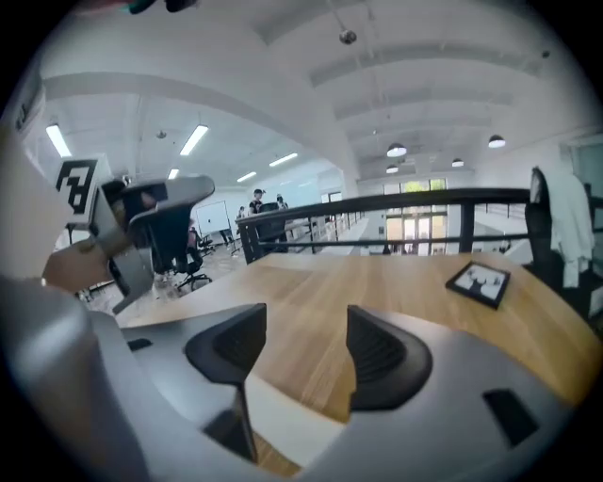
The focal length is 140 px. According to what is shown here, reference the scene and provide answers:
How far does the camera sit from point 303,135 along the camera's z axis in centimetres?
205.2

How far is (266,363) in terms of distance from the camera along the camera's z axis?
0.671ft

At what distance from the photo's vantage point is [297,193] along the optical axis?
5736 mm

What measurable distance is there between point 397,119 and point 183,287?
7029 millimetres

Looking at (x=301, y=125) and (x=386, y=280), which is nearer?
(x=386, y=280)

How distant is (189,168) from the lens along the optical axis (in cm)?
451.5

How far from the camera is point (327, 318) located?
0.307m

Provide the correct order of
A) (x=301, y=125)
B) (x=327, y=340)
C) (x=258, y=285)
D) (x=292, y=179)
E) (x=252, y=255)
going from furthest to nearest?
(x=292, y=179) > (x=301, y=125) > (x=252, y=255) > (x=258, y=285) > (x=327, y=340)

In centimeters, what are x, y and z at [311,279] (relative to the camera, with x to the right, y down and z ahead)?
(2.6, 15.4, 52.0)

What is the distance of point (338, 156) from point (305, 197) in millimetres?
2262

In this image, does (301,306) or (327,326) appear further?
(301,306)

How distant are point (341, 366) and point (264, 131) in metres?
5.141

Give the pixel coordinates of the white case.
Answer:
(282, 413)

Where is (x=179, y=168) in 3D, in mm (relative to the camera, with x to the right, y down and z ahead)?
(-4890, -2750, 4134)

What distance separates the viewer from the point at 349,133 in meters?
4.201

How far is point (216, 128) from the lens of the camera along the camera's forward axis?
2.922 meters

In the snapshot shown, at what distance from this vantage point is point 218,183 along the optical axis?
18.903 feet

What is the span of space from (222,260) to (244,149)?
4.007m
